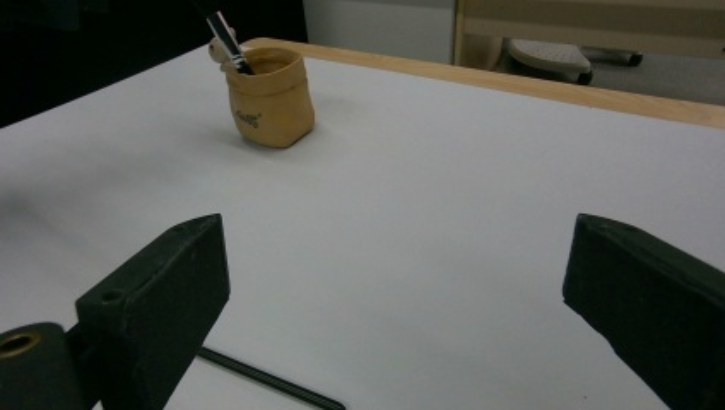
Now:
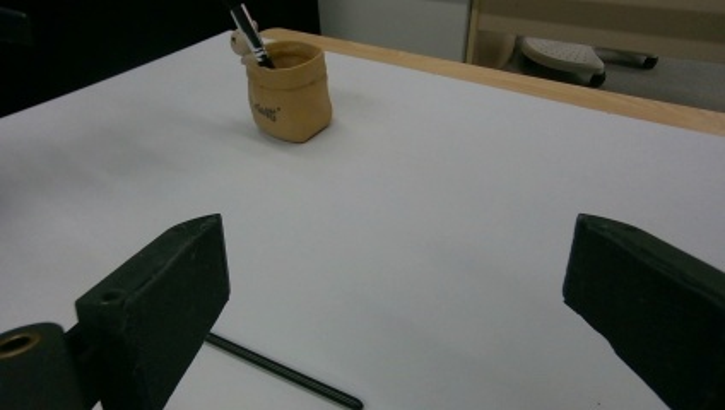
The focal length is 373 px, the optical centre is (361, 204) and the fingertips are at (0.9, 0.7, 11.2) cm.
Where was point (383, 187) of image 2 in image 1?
[368, 189]
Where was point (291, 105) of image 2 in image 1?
[272, 110]
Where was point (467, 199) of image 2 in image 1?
[455, 198]
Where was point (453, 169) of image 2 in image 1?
[440, 169]
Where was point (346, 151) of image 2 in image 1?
[330, 154]
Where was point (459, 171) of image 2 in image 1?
[445, 171]
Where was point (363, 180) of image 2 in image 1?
[347, 182]
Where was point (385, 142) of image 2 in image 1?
[369, 144]
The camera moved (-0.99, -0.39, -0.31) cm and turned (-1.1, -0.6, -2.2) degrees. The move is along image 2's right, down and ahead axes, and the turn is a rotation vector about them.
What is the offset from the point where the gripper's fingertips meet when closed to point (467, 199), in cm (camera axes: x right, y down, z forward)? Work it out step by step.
Same point in image 1: (455, 198)
Lens distortion: small, but there's too little parallax to triangulate reliably
Estimated depth: about 29.7 cm
Right of the camera = (x - centre x) * depth / focal length = (467 - 361) * 29.7 / 373 = 8.4 cm
Down from the camera = (y - centre y) * depth / focal length = (199 - 204) * 29.7 / 373 = -0.4 cm
From the fingertips = (right, down, depth) - fingertips = (8.4, -0.4, 29.7) - (0.9, 0.7, 11.2) = (7.5, -1.1, 18.5) cm
Between the fingers? no
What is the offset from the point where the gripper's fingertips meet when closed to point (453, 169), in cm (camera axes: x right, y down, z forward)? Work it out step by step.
Same point in image 1: (440, 169)
Lens distortion: small
Without the rotation = (440, 169) rotated by (1.1, 0.6, 2.2) degrees = (446, 165)
Disparity in x = 446 - 453 = -7 px, too small to triangulate
Estimated depth: about 32.5 cm
Right of the camera = (x - centre x) * depth / focal length = (453 - 361) * 32.5 / 373 = 8.0 cm
Down from the camera = (y - centre y) * depth / focal length = (169 - 204) * 32.5 / 373 = -3.0 cm
From the fingertips = (right, down, depth) - fingertips = (8.0, -3.0, 32.5) - (0.9, 0.7, 11.2) = (7.1, -3.7, 21.3) cm
Between the fingers? no
